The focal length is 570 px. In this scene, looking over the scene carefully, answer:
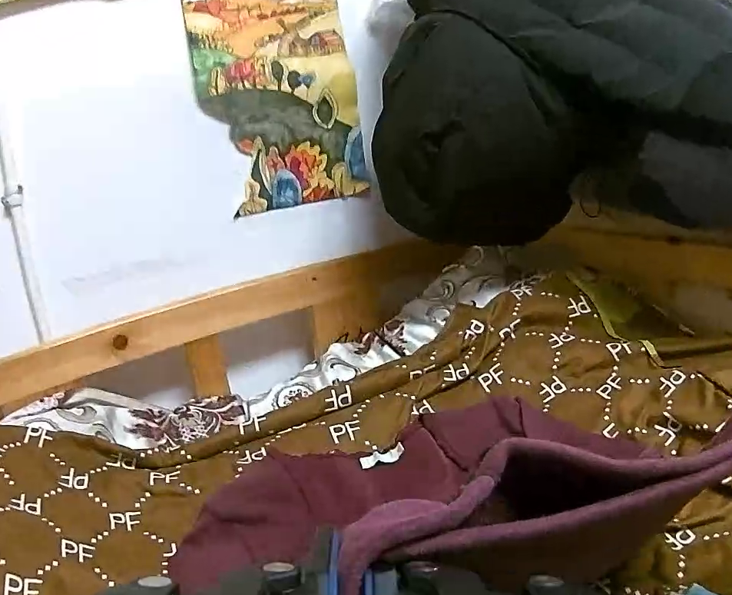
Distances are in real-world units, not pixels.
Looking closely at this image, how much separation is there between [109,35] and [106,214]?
0.26 metres

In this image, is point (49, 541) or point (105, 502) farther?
point (105, 502)

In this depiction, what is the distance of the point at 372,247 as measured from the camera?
0.92 metres

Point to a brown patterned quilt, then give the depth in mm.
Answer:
[36, 515], 437 mm

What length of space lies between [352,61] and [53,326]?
1.970ft

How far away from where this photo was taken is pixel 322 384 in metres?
0.73

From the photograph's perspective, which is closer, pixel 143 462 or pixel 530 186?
pixel 143 462

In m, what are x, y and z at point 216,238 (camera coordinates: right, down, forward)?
(-0.210, -0.087, 0.790)

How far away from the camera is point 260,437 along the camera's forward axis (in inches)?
23.15

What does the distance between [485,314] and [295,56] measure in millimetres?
485

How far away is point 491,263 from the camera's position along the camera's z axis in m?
0.79

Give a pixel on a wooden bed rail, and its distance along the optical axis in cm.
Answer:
(160, 338), 69.4 cm

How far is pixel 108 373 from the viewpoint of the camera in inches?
26.66

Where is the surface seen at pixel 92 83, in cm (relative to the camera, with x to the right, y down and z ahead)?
(-36.2, -30.7, 67.6)

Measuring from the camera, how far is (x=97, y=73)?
26.69 inches

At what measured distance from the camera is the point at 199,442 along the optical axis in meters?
0.58

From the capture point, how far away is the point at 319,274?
80.4cm

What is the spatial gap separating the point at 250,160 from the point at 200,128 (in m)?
0.09

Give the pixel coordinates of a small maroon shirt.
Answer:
(537, 493)

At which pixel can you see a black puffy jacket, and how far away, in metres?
[574, 84], 0.572 metres
